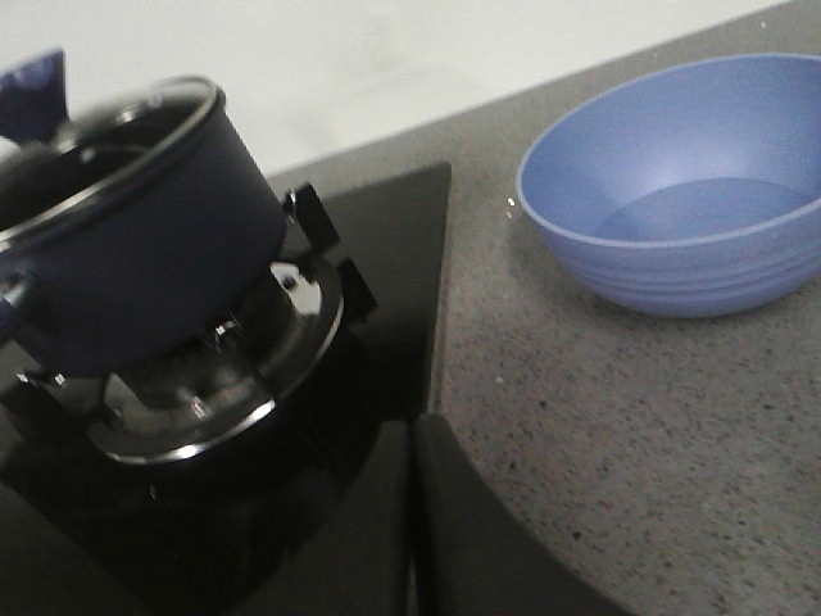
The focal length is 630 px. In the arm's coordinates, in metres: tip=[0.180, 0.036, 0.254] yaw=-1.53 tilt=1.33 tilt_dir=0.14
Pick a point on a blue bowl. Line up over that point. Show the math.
Blue bowl: pixel (671, 191)
Going straight down, the gripper lands: below the image
Offset right in the image ≈ 0.109 m
Offset up in the image ≈ 0.234 m
Image right, in the arm's axes = (cos(yaw), sin(yaw)) = (cos(-1.53), sin(-1.53)) = (0.041, -0.999)
Image up, in the arm's axes = (-sin(yaw), cos(yaw)) = (0.999, 0.041)
Move = offset right · image right + offset up · image up = 0.109 · (0.041, -0.999) + 0.234 · (0.999, 0.041) = (0.238, -0.099) m
Goal = tip + move = (0.180, 0.036) + (0.238, -0.099) = (0.418, -0.063) m
Distance to move = √(0.238² + (-0.099)²) = 0.258 m
Already lined up (within 0.02 m)? 0.258 ≥ 0.02, so no
